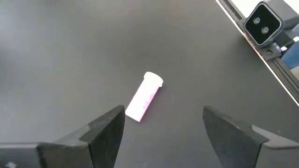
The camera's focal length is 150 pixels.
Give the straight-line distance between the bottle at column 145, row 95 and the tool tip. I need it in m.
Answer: 0.085
